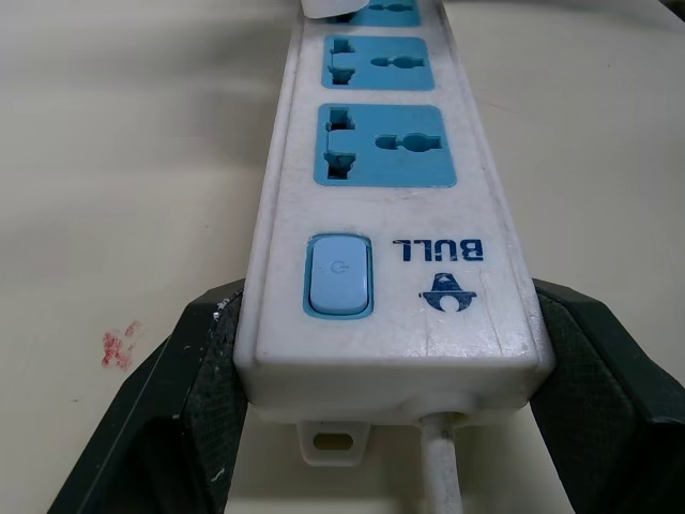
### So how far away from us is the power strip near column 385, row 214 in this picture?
Somewhere near 0.09 m.

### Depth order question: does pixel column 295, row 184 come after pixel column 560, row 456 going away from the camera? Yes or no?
yes

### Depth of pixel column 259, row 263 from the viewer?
Its depth is about 0.08 m.

